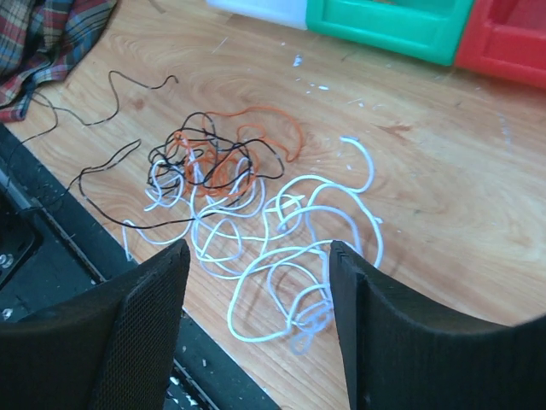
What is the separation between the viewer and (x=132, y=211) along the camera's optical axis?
1.100ft

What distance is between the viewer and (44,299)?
334 millimetres

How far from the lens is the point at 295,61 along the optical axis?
1.077 feet

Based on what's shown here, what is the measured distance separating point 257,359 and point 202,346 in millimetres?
49

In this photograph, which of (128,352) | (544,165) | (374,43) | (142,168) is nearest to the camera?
(128,352)

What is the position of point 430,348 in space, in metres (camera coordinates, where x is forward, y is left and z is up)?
(0.053, -0.023, -0.021)

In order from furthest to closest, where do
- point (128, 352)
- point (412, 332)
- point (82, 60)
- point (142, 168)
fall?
point (82, 60), point (142, 168), point (128, 352), point (412, 332)

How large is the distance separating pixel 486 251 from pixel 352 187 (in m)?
0.095

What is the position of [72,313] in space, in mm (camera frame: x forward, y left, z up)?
(76, 42, -22)

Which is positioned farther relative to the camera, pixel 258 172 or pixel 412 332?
pixel 258 172

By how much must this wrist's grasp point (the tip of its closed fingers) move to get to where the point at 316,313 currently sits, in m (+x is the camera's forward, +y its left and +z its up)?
(0.096, -0.034, -0.053)

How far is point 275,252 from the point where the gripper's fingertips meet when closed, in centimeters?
12.3

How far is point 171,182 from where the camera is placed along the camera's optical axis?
330 mm

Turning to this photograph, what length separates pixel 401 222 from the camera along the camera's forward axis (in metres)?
0.246

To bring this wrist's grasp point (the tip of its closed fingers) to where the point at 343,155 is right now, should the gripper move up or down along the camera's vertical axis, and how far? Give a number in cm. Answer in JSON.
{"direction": "up", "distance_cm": 5.6}

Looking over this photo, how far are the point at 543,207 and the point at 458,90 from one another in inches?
3.94

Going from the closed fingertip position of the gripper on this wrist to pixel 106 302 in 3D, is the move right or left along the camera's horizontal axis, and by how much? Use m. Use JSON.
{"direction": "left", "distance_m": 0.033}

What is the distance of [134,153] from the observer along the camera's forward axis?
1.184 feet

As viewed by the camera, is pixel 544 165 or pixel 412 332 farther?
pixel 544 165

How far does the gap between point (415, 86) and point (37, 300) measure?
37.6 centimetres

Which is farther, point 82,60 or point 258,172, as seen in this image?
point 82,60

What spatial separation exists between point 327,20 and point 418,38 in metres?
0.074

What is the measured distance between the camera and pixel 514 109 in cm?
24.6

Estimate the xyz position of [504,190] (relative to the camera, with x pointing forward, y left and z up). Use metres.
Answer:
(0.230, -0.147, 0.009)

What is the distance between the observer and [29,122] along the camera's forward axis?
445 mm

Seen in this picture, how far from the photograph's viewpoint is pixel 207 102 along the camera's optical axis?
349 millimetres

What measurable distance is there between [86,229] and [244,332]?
198mm
